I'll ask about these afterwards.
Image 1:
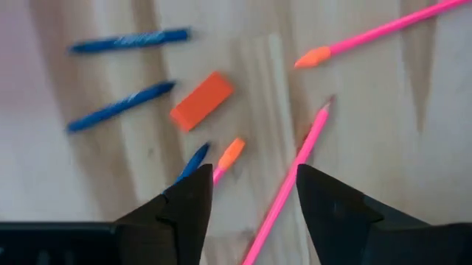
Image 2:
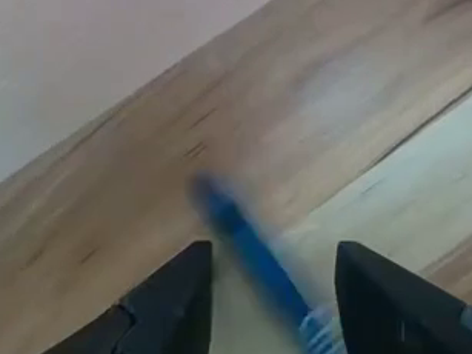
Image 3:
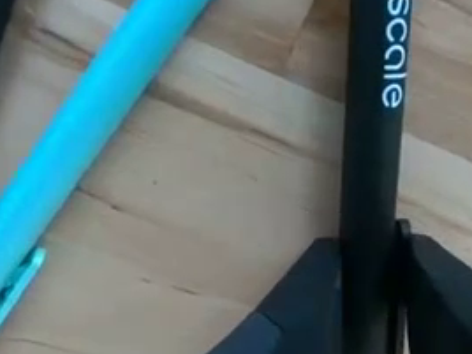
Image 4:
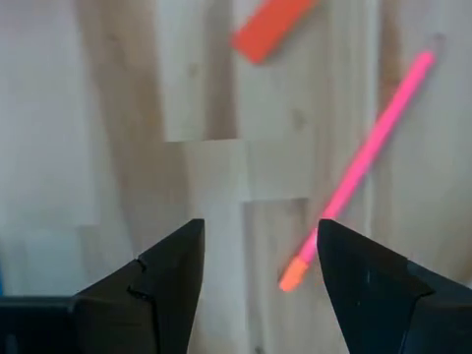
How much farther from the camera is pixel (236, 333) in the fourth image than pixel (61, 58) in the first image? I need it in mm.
45 mm
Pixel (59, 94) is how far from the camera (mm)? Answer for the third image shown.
100 mm
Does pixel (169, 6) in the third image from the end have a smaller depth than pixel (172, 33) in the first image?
yes
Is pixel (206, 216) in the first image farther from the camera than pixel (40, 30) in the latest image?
no
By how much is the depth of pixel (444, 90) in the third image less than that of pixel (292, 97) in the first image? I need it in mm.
94 mm
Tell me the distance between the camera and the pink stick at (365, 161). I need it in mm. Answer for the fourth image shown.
208 mm
